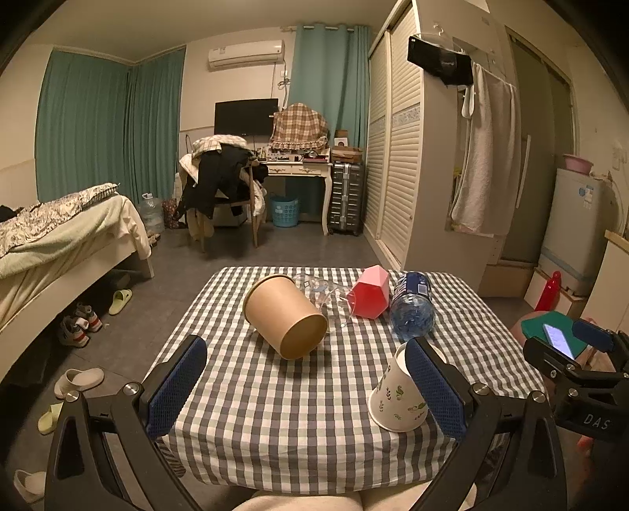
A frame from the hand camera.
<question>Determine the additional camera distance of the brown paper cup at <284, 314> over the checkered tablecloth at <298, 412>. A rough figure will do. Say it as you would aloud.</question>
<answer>Five centimetres</answer>
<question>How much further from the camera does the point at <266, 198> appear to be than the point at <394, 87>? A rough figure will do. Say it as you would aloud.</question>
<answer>One hundred twenty-two centimetres</answer>
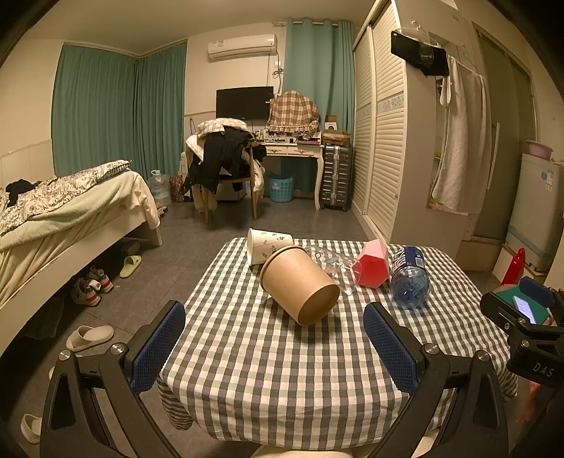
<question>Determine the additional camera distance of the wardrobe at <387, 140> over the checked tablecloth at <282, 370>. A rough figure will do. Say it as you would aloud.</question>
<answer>One hundred fourteen centimetres</answer>
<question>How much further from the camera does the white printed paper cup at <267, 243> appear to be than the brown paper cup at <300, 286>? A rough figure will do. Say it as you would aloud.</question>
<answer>Fourteen centimetres</answer>
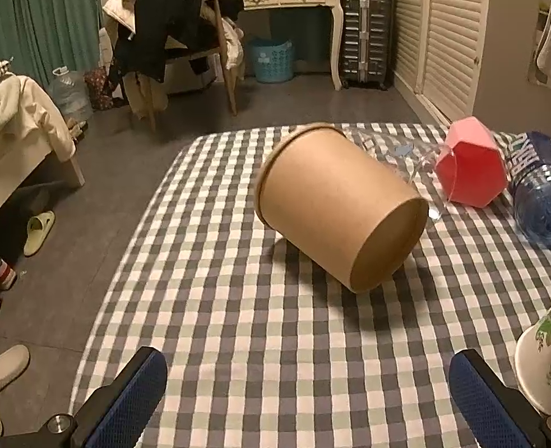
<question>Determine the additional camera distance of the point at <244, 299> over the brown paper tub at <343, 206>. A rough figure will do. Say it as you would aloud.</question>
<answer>Four centimetres</answer>
